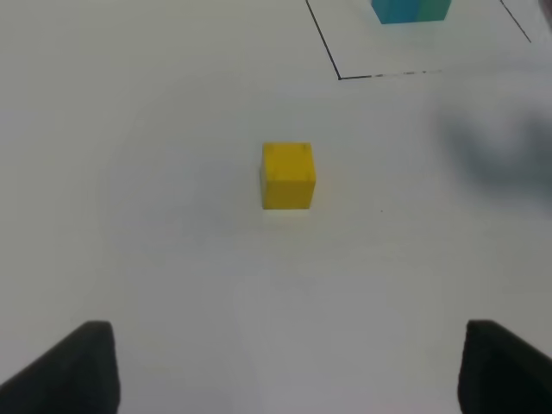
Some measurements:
Question: How far are the tips of the gripper jaws from the yellow cube? Don't use digits.
Answer: Two hundred ninety-four millimetres

